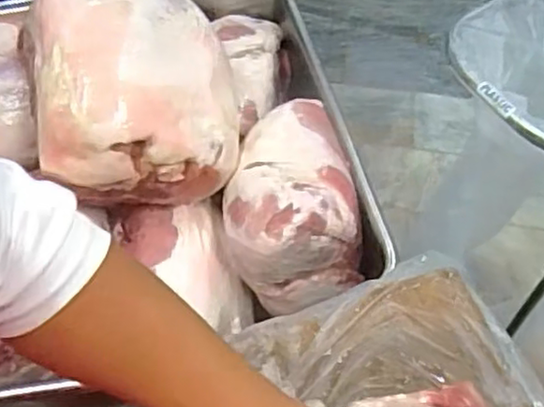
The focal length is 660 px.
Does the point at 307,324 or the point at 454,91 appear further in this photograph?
the point at 454,91

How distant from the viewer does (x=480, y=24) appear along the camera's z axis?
2.931 ft

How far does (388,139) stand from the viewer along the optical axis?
1.755m

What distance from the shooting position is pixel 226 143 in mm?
919

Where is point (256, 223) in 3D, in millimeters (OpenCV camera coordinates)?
(-20, 26, 860)

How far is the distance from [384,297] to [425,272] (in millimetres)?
67

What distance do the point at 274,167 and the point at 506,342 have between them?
1.204ft

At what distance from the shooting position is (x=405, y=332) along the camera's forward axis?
0.740 meters

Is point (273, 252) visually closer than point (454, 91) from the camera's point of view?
Yes

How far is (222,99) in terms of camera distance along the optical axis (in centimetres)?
93.2

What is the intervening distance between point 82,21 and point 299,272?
1.426 ft

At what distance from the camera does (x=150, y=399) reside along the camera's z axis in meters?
0.423

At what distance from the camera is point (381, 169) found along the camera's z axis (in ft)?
5.747

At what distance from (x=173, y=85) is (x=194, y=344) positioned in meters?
0.506

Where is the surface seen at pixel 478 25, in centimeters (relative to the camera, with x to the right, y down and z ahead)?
(28.1, -24.1, 89.2)

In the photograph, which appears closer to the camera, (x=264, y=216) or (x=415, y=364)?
(x=415, y=364)

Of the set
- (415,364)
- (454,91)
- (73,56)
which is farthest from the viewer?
(454,91)

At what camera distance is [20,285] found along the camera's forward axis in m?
0.371

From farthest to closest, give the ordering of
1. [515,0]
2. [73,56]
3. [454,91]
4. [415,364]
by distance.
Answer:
1. [454,91]
2. [515,0]
3. [73,56]
4. [415,364]

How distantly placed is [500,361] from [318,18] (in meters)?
1.483

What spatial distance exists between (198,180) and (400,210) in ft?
2.723

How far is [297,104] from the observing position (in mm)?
969

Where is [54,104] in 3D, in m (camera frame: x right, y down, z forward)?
(-0.268, -0.123, 0.836)
